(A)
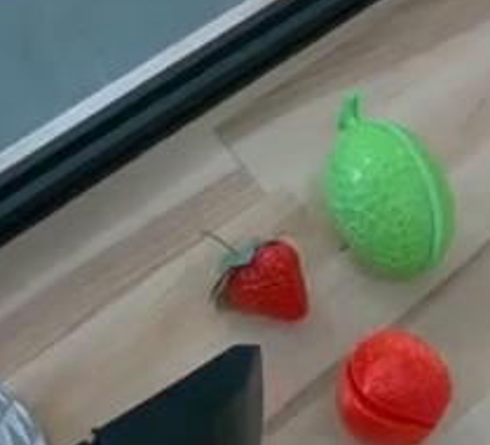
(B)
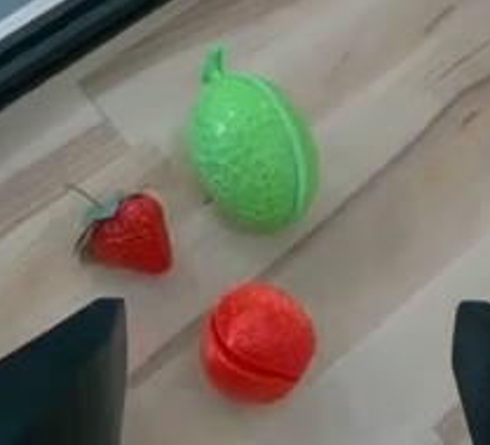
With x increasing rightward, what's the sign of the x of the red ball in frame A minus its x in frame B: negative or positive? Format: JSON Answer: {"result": "positive"}
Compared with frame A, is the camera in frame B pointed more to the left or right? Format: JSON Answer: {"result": "right"}
